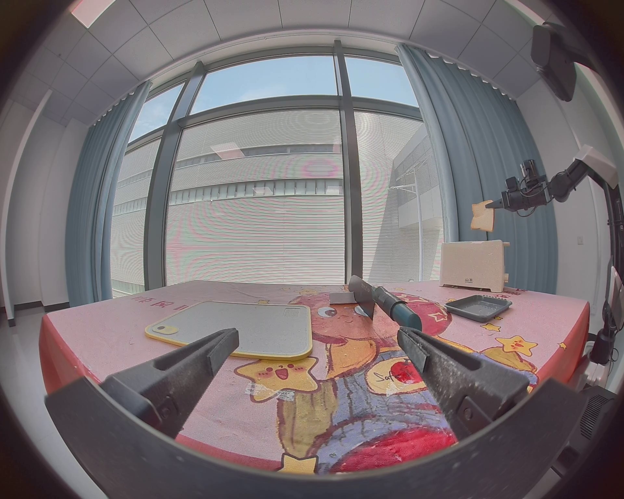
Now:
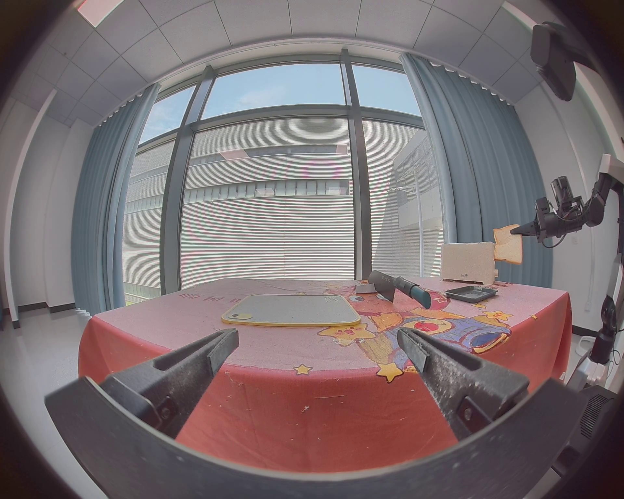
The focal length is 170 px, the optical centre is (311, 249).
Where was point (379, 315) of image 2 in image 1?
[344, 343]
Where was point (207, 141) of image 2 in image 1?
[196, 137]
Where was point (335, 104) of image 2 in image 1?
[326, 95]
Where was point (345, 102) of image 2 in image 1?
[337, 93]
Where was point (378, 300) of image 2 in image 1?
[353, 316]
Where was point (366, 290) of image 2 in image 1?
[343, 300]
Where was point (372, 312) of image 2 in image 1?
[336, 337]
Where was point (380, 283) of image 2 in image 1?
[359, 293]
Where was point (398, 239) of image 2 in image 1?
[394, 239]
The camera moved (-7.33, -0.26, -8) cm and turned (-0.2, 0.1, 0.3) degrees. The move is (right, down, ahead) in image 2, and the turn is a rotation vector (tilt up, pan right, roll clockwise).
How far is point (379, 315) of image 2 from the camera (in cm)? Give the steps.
Same point in image 1: (344, 343)
Lens distortion: too large to triangulate
Depth ≈ 25.6 cm
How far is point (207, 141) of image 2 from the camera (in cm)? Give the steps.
Same point in image 1: (196, 137)
Lens distortion: too large to triangulate
Depth ≈ 102.9 cm
